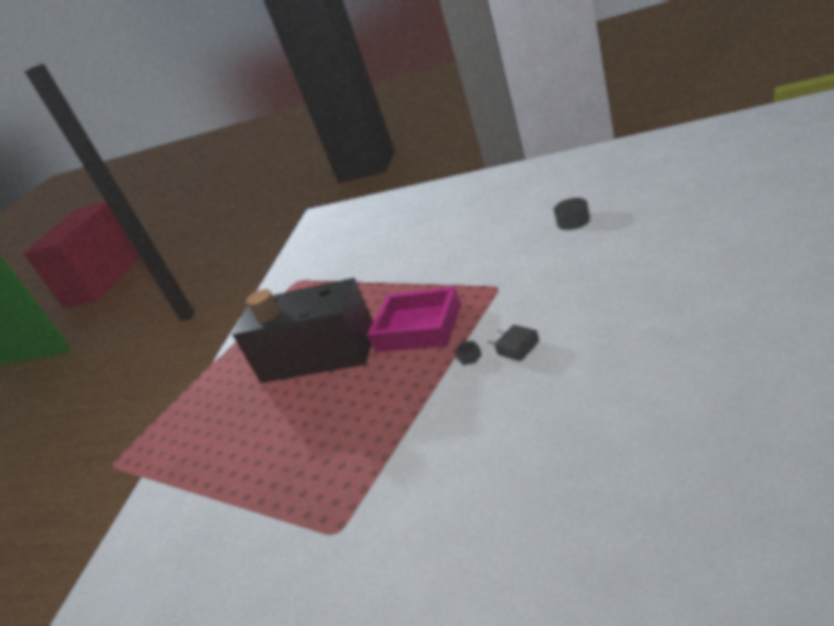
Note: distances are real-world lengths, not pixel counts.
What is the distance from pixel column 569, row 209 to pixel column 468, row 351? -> around 0.274 meters
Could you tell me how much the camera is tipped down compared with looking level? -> around 32°
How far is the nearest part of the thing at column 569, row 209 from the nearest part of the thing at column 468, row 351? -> around 0.252 meters
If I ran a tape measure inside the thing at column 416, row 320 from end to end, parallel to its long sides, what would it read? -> around 0.079 meters
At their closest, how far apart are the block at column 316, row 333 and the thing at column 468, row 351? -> around 0.114 meters
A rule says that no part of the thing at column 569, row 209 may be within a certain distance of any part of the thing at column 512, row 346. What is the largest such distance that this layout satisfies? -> around 0.222 meters
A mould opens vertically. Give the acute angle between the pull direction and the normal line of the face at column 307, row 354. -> around 90°
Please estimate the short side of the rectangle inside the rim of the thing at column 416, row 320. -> around 0.068 meters
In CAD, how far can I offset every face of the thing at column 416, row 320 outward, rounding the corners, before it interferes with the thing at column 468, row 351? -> around 0.024 meters
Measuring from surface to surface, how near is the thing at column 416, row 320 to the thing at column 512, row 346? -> around 0.053 meters
